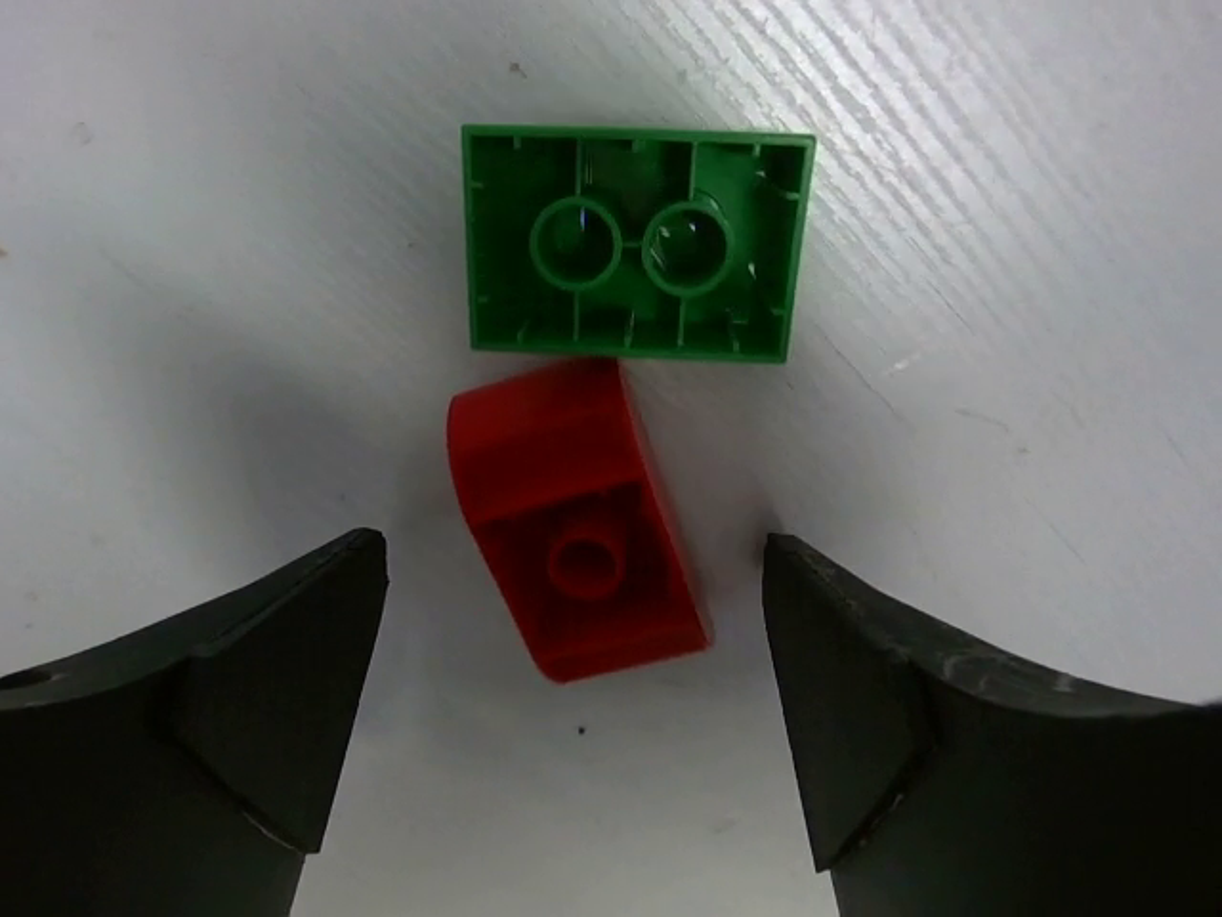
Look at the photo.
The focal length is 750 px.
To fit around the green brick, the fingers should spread 31 millimeters.
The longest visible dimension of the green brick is 48 millimeters.
